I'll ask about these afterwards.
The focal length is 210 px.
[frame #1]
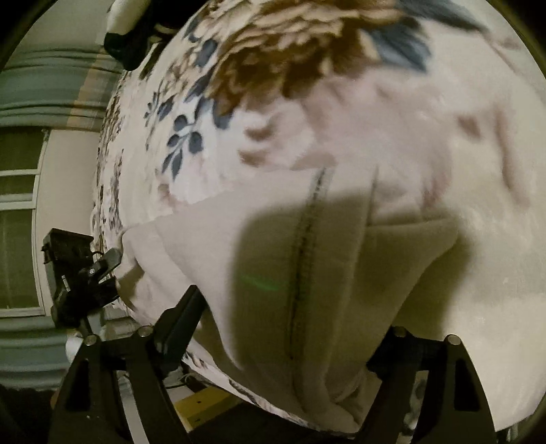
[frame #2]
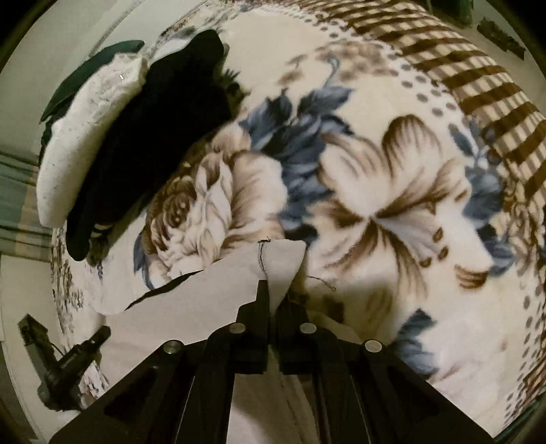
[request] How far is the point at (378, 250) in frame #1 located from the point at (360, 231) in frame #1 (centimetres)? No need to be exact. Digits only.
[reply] 1
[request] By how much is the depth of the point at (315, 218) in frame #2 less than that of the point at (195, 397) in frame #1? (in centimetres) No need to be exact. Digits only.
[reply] 63
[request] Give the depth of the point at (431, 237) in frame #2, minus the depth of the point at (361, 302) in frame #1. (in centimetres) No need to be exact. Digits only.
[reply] 5
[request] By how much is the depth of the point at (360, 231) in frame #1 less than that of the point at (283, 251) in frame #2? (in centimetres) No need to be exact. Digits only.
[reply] 9
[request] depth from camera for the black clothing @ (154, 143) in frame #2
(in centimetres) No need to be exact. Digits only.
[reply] 20
